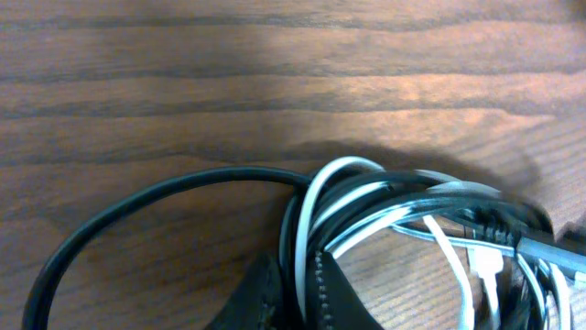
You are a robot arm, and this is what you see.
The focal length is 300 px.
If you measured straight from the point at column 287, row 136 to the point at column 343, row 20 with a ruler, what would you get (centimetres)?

Approx. 5.0 cm

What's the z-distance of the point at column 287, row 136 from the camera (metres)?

Approx. 0.104 m

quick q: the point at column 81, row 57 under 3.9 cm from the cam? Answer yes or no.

No

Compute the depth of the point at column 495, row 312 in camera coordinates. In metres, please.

Approx. 0.124 m

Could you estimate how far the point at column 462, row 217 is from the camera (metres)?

Approx. 0.116 m

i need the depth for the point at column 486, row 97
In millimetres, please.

Approx. 133 mm

